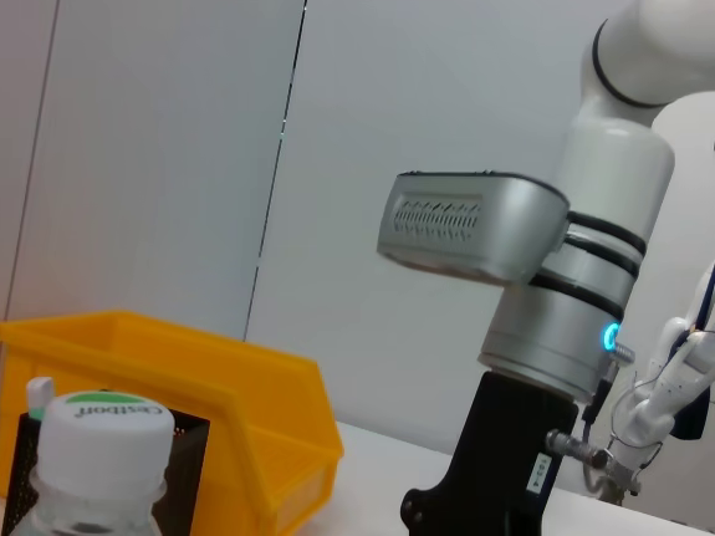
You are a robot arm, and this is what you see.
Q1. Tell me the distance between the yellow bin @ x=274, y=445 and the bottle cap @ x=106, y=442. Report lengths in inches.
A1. 16.7

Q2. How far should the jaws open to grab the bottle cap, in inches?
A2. 1.2

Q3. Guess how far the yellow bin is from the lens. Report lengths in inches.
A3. 23.1

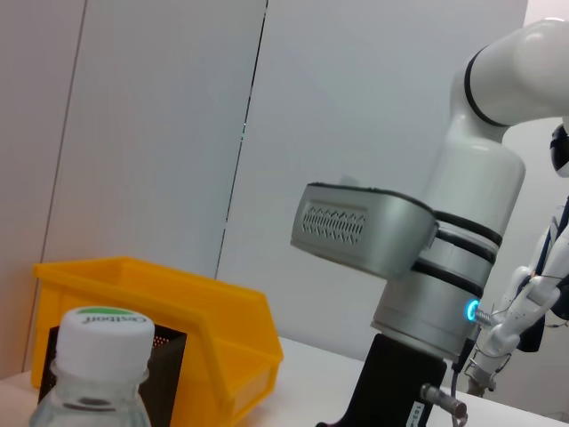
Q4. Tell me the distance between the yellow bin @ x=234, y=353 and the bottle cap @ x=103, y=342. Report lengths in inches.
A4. 16.7

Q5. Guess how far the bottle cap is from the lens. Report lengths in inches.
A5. 7.0

